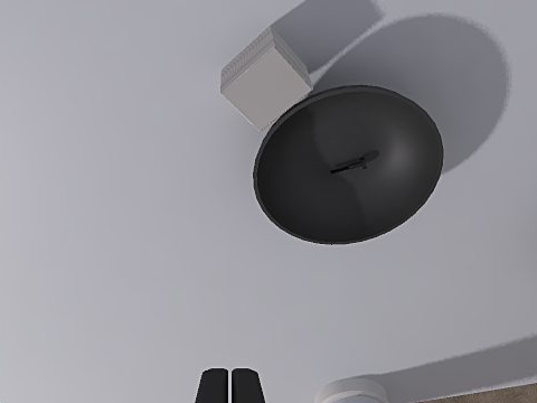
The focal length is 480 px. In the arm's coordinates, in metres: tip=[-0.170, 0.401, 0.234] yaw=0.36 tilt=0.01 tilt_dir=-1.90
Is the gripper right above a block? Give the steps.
Block: pixel (265, 80)
Where the gripper would land: (230, 31)
Error right in the picture ~ 0.023 m
Error up in the picture ~ -0.018 m
Picture right, in the arm's axes = (cos(yaw), sin(yaw)) = (cos(0.36), sin(0.36)) = (0.936, 0.352)
Picture up, in the arm's axes = (-sin(yaw), cos(yaw)) = (-0.352, 0.936)
Move = error right * picture right + error up * picture up = 0.023 * (0.936, 0.352) + (-0.018) * (-0.352, 0.936) = (0.028, -0.009) m
Target = tip + move = (-0.170, 0.401) + (0.028, -0.009) = (-0.142, 0.392) m
Distance to move = sqrt(0.028**2 + (-0.009)**2) = 0.029 m
Lined up (within 0.02 m)? 0.029 >= 0.02, so no
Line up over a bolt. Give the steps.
Bolt: pixel (351, 166)
Where the gripper would land: (230, 31)
Error right in the picture ~ 0.099 m
Error up in the picture ~ -0.107 m
Picture right, in the arm's axes = (cos(yaw), sin(yaw)) = (cos(0.36), sin(0.36)) = (0.936, 0.352)
Picture up, in the arm's axes = (-sin(yaw), cos(yaw)) = (-0.352, 0.936)
Move = error right * picture right + error up * picture up = 0.099 * (0.936, 0.352) + (-0.107) * (-0.352, 0.936) = (0.130, -0.065) m
Target = tip + move = (-0.170, 0.401) + (0.130, -0.065) = (-0.040, 0.336) m
Distance to move = sqrt(0.130**2 + (-0.065)**2) = 0.145 m
Lined up before moving (within 0.02 m)? 0.145 >= 0.02, so no
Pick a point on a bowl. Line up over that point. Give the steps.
Bowl: pixel (341, 142)
Where the gripper would land: (230, 31)
Error right in the picture ~ 0.090 m
Error up in the picture ~ -0.088 m
Picture right, in the arm's axes = (cos(yaw), sin(yaw)) = (cos(0.36), sin(0.36)) = (0.936, 0.352)
Picture up, in the arm's axes = (-sin(yaw), cos(yaw)) = (-0.352, 0.936)
Move = error right * picture right + error up * picture up = 0.090 * (0.936, 0.352) + (-0.088) * (-0.352, 0.936) = (0.115, -0.051) m
Target = tip + move = (-0.170, 0.401) + (0.115, -0.051) = (-0.055, 0.350) m
Distance to move = sqrt(0.115**2 + (-0.051)**2) = 0.126 m
Lined up before moving (within 0.02 m)? 0.126 >= 0.02, so no
